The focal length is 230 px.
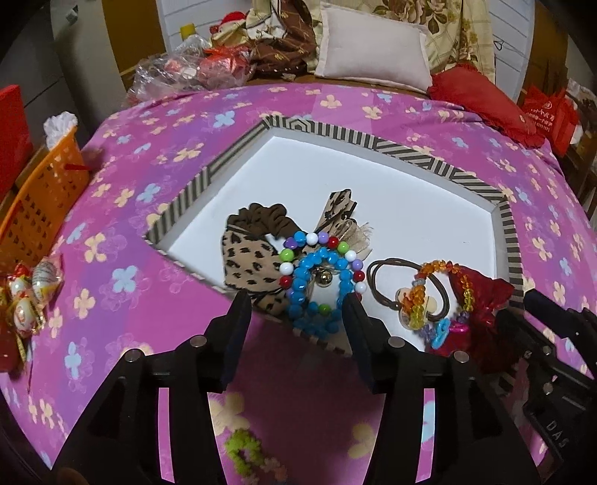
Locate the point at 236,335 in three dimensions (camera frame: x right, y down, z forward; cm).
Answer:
(-2.4, 3.7, 8.7)

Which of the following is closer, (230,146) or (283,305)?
(283,305)

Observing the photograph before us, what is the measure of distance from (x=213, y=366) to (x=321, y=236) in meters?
0.124

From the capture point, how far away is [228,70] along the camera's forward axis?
0.532 meters

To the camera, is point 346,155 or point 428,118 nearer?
point 346,155

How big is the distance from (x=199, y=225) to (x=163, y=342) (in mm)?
119

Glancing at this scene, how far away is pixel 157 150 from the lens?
0.324 metres

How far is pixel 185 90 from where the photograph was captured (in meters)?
0.516

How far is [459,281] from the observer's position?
160 mm

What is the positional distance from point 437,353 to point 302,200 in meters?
0.186

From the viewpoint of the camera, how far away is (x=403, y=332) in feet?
0.505

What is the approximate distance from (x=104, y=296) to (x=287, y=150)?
28.1cm

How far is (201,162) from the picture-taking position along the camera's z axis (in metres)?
0.288

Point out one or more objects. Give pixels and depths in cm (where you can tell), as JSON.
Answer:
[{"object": "striped tray", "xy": [407, 149], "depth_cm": 22.6}, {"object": "orange basket", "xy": [41, 198]}, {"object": "leopard-print bow", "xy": [250, 265], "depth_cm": 15.7}, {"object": "blue bead bracelet", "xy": [321, 287]}]

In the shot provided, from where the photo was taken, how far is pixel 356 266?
0.175 meters

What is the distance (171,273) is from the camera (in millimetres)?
193

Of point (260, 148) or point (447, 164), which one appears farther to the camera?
point (260, 148)

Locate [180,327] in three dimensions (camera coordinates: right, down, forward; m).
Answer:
(-0.096, 0.069, 0.165)
